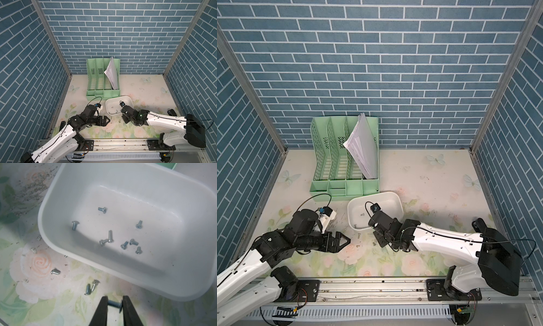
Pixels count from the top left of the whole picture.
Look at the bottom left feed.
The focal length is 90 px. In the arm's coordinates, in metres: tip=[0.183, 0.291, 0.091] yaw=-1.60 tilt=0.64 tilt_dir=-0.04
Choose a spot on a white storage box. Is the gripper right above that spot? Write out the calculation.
White storage box: at (42, 209)
Spot straight below the gripper: (112, 283)
Offset right in the image ≈ -0.093 m
Offset up in the image ≈ 0.099 m
Image right, in the arm's axes = (cos(yaw), sin(yaw)) = (cos(-1.60), sin(-1.60)) = (-0.029, -1.000)
Image up, in the arm's axes = (-sin(yaw), cos(yaw)) = (1.000, -0.029)
Move = offset right * image right + offset up * image up = -0.093 * (-0.029, -1.000) + 0.099 * (1.000, -0.029) = (0.102, 0.090) m
New position = tip + move = (0.183, 0.291) + (0.102, 0.090) = (0.285, 0.381) m
Length of the move = sqrt(0.102^2 + 0.090^2) = 0.136 m
Lined up (within 0.02 m)? 0.136 >= 0.02, so no
